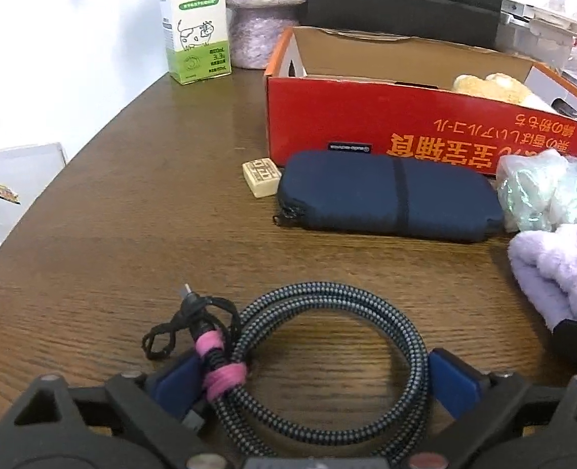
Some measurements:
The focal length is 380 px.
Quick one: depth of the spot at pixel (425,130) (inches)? 9.8
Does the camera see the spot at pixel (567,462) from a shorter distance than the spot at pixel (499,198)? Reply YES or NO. YES
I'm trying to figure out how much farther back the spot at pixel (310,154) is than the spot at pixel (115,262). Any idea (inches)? 1.4
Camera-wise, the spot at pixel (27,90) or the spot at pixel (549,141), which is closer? spot at pixel (549,141)
